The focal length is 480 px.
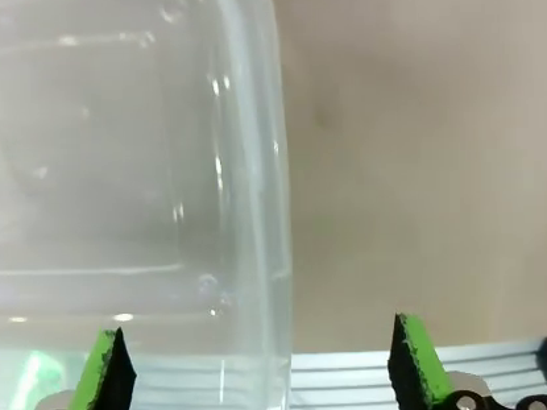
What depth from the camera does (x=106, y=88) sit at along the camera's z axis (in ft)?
0.587

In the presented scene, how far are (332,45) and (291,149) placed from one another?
0.045 meters

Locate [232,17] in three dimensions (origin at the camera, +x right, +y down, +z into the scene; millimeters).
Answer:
(-14, -69, 166)

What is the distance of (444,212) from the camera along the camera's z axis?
20.5 centimetres

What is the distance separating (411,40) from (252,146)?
76 mm

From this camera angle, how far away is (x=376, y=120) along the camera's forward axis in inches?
7.31

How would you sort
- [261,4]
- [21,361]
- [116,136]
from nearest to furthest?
[261,4], [116,136], [21,361]

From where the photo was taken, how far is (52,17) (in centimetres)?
16.4

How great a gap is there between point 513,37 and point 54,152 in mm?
197

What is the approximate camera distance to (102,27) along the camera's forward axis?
166mm

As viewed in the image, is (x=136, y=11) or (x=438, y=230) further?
(x=438, y=230)

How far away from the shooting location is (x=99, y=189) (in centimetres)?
20.1

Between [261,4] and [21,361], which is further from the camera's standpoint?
[21,361]

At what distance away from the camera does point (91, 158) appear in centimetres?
19.4

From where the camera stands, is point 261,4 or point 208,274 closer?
point 261,4

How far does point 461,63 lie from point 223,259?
134 mm

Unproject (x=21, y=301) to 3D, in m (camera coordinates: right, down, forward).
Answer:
(-0.138, 0.052, 0.234)

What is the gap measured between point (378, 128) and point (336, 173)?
26 millimetres

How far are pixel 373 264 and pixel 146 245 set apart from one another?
0.106m

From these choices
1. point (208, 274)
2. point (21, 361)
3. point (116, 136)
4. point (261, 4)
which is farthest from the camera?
point (21, 361)

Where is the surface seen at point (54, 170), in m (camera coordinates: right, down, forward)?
(-0.096, -0.016, 0.196)

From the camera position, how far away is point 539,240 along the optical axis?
0.213 meters

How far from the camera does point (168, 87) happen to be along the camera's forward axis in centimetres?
17.9
